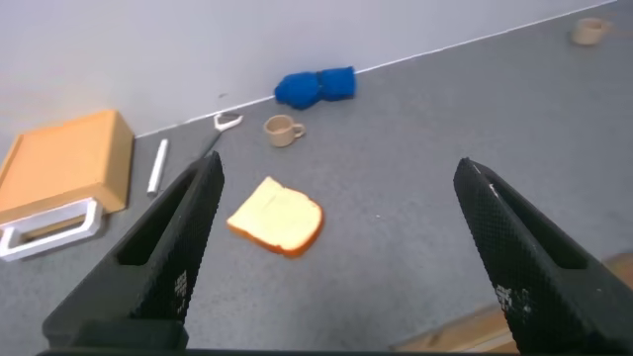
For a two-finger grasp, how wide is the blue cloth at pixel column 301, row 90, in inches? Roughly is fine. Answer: Approx. 2 inches.
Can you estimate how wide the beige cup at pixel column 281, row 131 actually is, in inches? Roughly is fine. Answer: Approx. 2 inches.
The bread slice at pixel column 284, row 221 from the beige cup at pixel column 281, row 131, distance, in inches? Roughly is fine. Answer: Approx. 8 inches.
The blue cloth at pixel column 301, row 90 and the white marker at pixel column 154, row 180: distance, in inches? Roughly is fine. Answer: Approx. 13 inches.
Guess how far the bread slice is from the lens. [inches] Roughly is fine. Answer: Approx. 19 inches.
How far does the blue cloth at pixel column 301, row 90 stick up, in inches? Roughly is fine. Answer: Approx. 2 inches.
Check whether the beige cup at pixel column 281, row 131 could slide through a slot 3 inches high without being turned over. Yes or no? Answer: Yes.
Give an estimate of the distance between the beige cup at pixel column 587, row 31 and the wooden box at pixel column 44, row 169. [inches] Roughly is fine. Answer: Approx. 44 inches.
